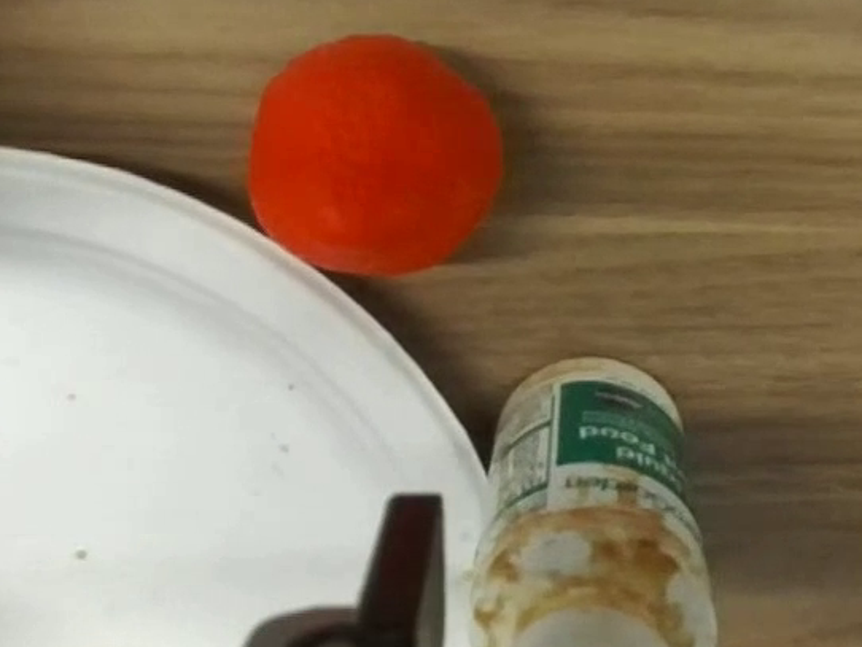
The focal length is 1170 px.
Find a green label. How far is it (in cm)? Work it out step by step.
Pixel: (624, 430)
Opposite edges: (557, 417), (680, 450)
Size in the image = √((680 - 557)² + (450 - 417)²) = 127 px
True size ≈ 2.6 cm
Distance = focal length × true size / size in the image = 1170 × 2.6 / 127 = 24.0 cm
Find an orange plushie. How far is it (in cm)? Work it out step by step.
Pixel: (376, 154)
Opposite edges: (250, 148), (502, 162)
Size in the image = √((502 - 250)² + (162 - 148)²) = 252 px
True size ≈ 4.4 cm
Distance = focal length × true size / size in the image = 1170 × 4.4 / 252 = 20.4 cm
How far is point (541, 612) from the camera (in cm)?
18.2
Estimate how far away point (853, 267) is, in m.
0.246
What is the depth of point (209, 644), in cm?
28.8
